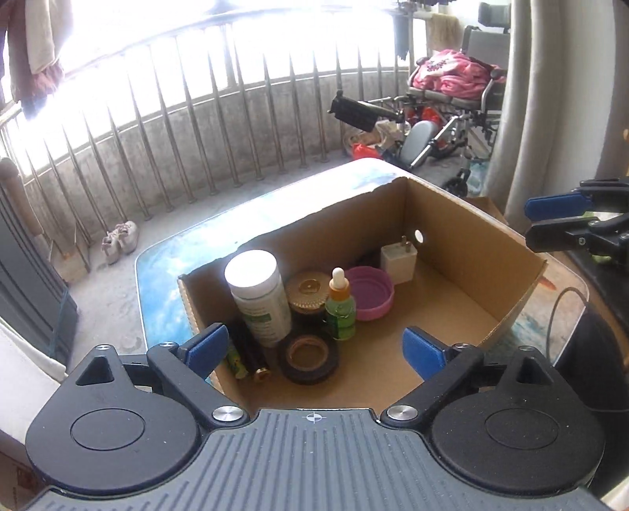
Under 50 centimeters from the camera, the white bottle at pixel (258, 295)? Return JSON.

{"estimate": true}

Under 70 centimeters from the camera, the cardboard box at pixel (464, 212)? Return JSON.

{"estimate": true}

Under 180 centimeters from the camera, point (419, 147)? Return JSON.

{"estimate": true}

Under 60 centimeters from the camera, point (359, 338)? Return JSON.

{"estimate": true}

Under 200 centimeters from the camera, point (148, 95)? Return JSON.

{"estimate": true}

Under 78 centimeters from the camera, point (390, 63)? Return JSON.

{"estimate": false}

